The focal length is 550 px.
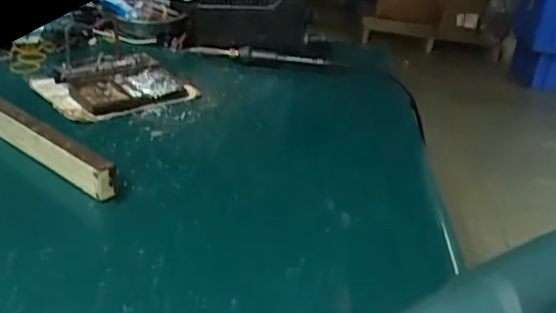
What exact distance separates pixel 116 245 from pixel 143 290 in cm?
5.1

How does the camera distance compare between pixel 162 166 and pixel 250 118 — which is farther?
pixel 250 118

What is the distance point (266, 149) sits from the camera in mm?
572

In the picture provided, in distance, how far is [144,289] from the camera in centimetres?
34.4

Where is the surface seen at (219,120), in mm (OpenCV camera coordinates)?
(-61, -37, 570)

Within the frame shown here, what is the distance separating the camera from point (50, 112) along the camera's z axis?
1.806ft

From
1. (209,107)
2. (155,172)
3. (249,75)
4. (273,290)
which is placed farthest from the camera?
(249,75)

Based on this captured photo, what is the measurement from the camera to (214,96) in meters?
0.629

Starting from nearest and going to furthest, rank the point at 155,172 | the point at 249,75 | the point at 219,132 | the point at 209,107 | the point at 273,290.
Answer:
1. the point at 273,290
2. the point at 155,172
3. the point at 219,132
4. the point at 209,107
5. the point at 249,75

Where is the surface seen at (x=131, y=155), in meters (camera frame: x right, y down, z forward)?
(-0.131, -0.001, 0.491)

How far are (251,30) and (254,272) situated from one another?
16.86 inches

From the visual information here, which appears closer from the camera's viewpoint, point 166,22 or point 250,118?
point 250,118

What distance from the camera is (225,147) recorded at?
517 millimetres

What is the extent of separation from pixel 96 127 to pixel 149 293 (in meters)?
0.241

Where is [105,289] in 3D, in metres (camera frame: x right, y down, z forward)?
(-0.107, 0.082, 0.340)

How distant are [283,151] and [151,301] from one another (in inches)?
11.23

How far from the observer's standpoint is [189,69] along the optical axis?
0.696 metres

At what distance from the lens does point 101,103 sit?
22.19 inches

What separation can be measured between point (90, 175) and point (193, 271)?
0.123 meters

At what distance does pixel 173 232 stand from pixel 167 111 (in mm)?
212

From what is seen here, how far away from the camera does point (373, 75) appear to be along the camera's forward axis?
70.3 cm

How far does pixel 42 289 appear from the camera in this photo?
33.2 cm

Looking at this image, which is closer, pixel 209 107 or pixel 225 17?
pixel 209 107
